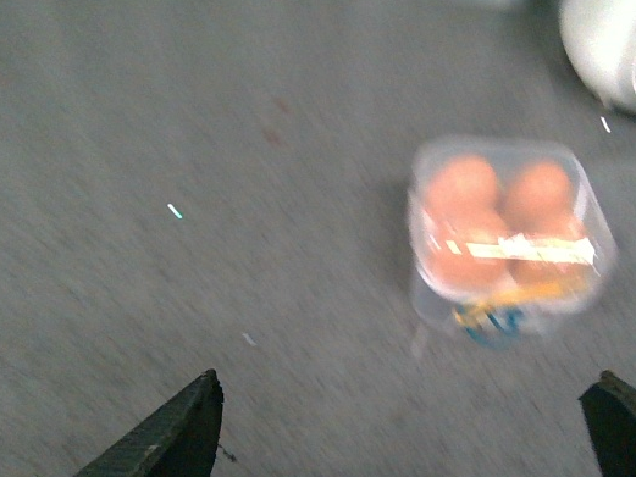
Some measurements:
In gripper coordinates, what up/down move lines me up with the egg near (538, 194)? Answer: Down by 22 mm.
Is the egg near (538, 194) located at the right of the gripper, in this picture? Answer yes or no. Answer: Yes.
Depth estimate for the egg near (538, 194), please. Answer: 271 mm.
